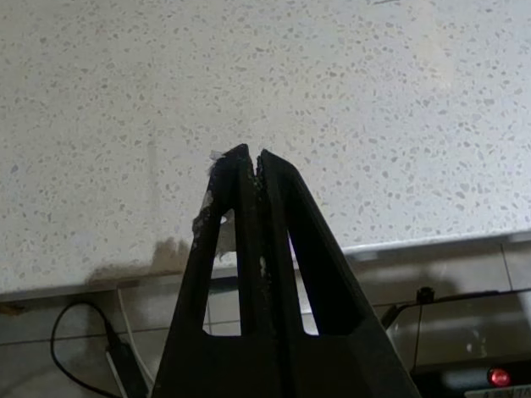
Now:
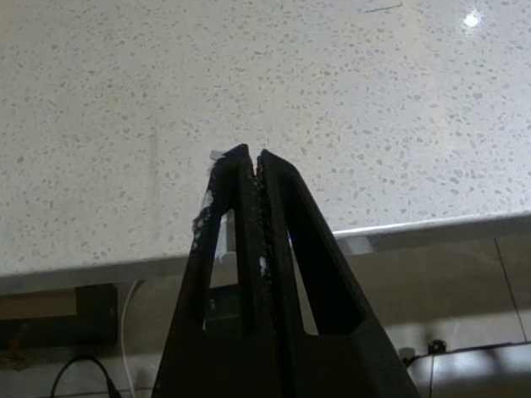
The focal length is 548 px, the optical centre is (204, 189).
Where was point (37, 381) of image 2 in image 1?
[37, 325]
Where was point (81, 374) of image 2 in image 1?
[79, 318]
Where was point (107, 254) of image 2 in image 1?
[109, 271]
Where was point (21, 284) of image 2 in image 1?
[23, 296]
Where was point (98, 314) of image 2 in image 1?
hidden
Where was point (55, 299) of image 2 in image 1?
hidden
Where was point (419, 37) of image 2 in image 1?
[430, 34]
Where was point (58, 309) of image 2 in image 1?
hidden
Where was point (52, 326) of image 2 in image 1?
hidden
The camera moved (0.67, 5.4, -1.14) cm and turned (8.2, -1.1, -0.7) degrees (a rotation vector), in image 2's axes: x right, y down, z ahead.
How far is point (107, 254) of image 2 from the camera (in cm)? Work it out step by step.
In image 1: (109, 271)
Lens distortion: small
With the camera's turn undone = (109, 271) rotated by (-8.2, 1.1, 0.7) degrees = (115, 352)
Parallax in y = 352 - 254 = 98 px
Pixels from centre = 352 - 189 = 163 px
Depth = (focal length * move down - pixels from centre * move ahead) / parallax = (548 * 5.4 - 163 * (-1.14)) / 98 = (2959.2 - (-185.82)) / 98 = 3145.02 / 98 = 32.1 cm
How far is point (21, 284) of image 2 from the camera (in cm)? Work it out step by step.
In image 1: (23, 296)
Lens distortion: small
With the camera's turn undone = (23, 296) rotated by (-8.2, 1.1, 0.7) degrees = (26, 377)
Parallax in y = 377 - 284 = 93 px
Pixels from centre = 377 - 189 = 188 px
Depth = (focal length * move down - pixels from centre * move ahead) / parallax = (548 * 5.4 - 188 * (-1.14)) / 93 = (2959.2 - (-214.32)) / 93 = 3173.52 / 93 = 34.1 cm
